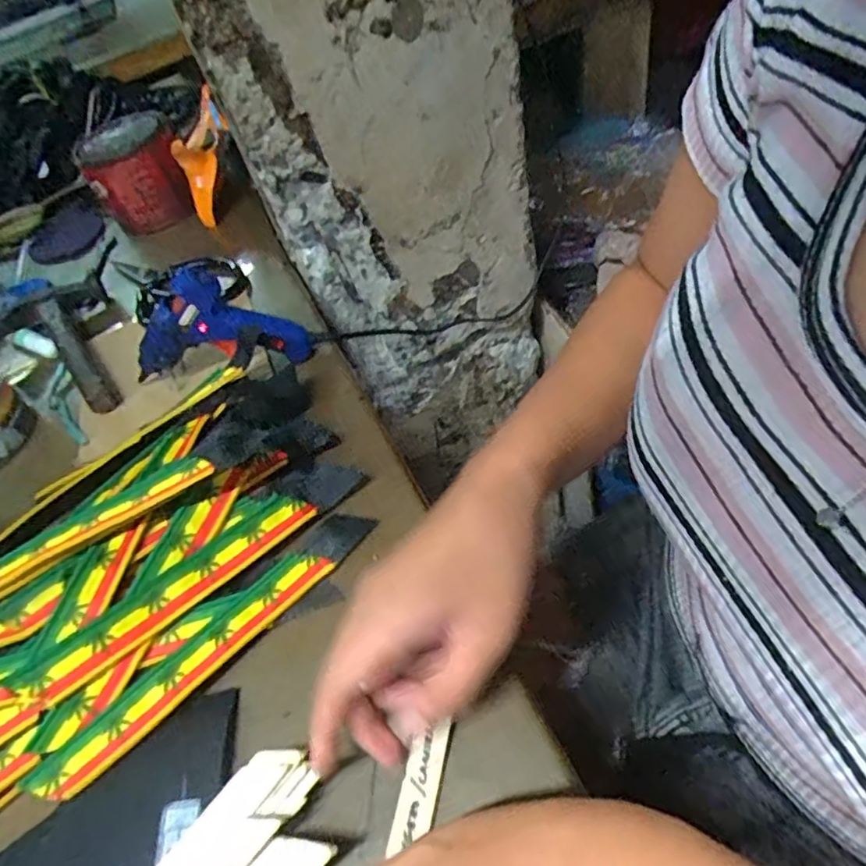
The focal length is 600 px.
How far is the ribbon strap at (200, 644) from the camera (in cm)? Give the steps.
Edges: (31, 795), (347, 515)
True size across the line of sight: about 23.4 cm
Apparent size = sqrt((347 - 31)^2 + (795 - 515)^2) = 422 px
Depth = focal length * true size / apparent size = 600 * 23.4 / 422 = 33.3 cm
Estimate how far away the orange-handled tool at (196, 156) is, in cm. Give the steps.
Edges: (209, 87), (195, 209)
True size across the line of sight: about 13.2 cm
Apparent size = sqrt((209 - 195)^2 + (209 - 87)^2) = 123 px
Depth = focal length * true size / apparent size = 600 * 13.2 / 123 = 64.4 cm
